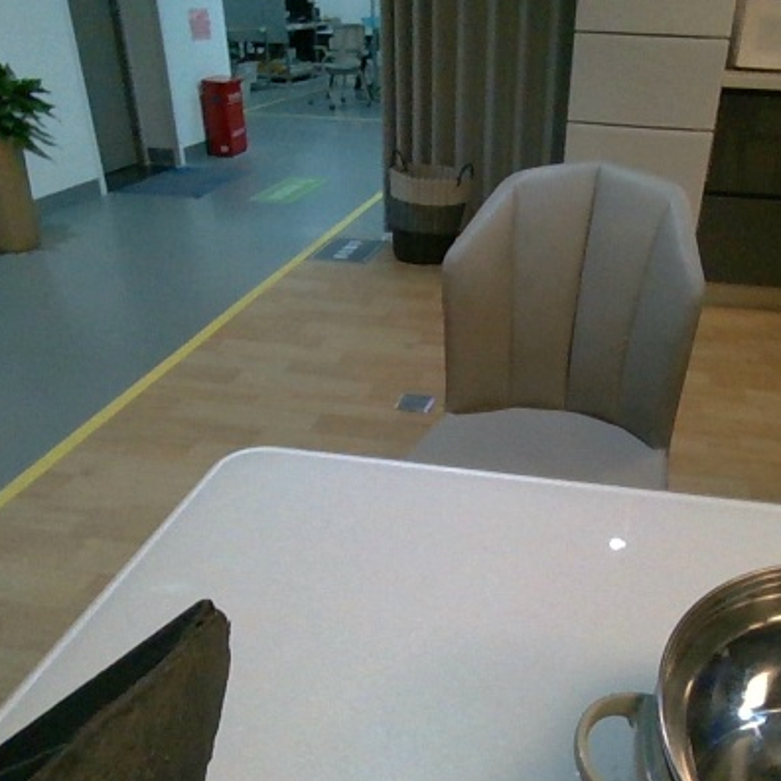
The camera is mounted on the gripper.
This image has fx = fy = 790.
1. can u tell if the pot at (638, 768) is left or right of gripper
right
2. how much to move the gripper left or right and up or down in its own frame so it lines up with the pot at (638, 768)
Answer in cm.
6.6 centimetres right, 23.4 centimetres down
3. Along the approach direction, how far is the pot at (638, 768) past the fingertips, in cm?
17.1 centimetres
